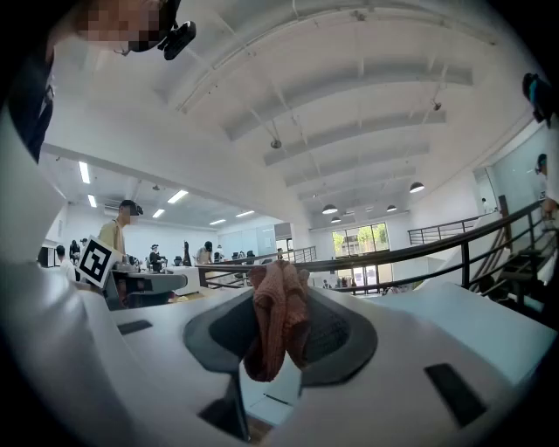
reddish cloth in view ... Y
